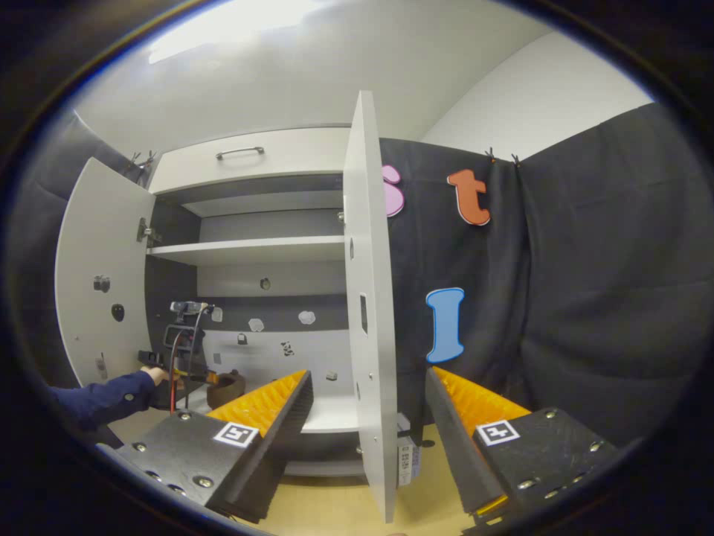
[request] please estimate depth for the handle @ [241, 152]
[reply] Roughly 40.9 cm.
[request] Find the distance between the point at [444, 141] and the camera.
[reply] Roughly 152.3 cm.
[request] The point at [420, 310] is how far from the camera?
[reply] Roughly 72.1 cm.
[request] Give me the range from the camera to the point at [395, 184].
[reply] Roughly 76.8 cm.
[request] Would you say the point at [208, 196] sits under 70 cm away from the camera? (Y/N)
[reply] Y.
